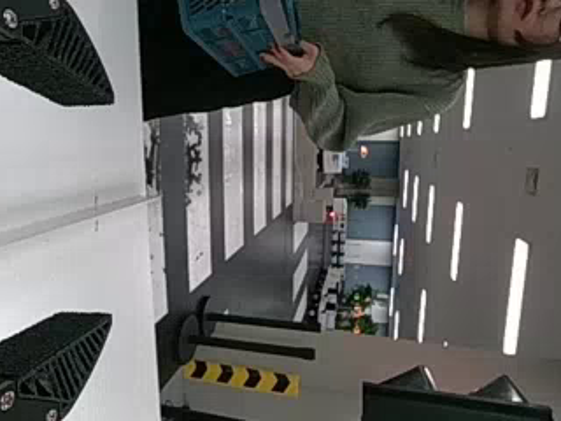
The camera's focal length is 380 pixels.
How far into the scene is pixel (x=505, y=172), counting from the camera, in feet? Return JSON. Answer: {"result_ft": 14.4}
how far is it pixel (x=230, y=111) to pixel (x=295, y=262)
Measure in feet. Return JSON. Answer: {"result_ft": 14.4}
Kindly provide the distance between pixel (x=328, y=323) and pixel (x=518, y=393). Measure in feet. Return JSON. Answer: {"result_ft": 25.9}
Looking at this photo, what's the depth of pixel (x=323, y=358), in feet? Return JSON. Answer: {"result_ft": 9.2}
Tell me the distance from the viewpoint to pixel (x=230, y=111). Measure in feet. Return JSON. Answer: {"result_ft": 10.9}
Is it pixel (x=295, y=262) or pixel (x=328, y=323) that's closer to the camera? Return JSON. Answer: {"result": "pixel (x=295, y=262)"}
